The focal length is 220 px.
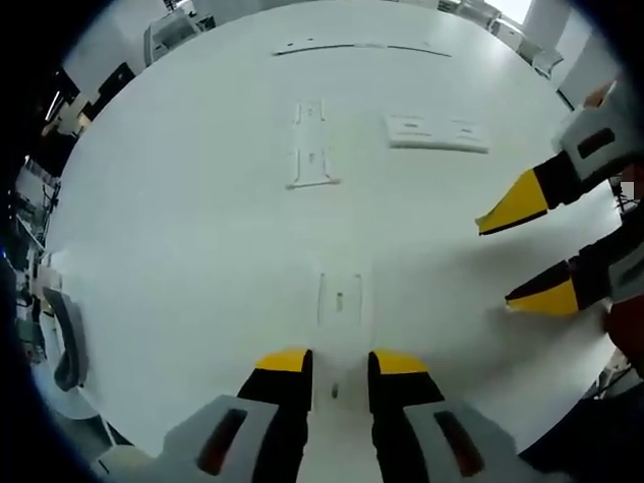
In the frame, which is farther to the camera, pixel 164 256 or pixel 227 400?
pixel 164 256

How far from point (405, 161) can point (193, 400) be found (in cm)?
27.1

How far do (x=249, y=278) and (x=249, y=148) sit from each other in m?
0.116

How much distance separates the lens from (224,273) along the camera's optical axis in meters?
0.148

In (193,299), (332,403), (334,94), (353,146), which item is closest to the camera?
(332,403)

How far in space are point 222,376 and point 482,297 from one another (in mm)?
204

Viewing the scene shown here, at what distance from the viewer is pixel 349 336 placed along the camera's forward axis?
0.127 meters

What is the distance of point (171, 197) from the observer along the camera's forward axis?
17.6 cm

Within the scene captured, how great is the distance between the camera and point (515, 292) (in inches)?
3.50

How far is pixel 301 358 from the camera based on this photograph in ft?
0.305

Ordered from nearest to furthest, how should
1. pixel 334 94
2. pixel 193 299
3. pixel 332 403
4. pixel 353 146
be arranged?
pixel 332 403 → pixel 193 299 → pixel 353 146 → pixel 334 94

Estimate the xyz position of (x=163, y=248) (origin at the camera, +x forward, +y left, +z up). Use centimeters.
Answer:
(16.1, 14.9, -0.5)

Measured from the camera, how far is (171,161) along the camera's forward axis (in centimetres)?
19.2

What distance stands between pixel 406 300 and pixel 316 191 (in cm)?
9.9

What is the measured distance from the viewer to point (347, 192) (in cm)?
15.4

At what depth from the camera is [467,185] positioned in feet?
0.479

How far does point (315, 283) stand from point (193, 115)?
0.879 feet

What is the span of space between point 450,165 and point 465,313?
12.2 centimetres

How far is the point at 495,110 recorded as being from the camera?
17.0 cm

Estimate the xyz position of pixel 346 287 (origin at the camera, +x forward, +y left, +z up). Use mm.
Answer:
(136, -16, -29)

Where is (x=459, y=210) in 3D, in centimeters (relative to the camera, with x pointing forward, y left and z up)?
(14.1, -10.5, 2.5)

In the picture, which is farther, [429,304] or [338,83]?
[338,83]

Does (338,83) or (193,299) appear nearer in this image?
(193,299)
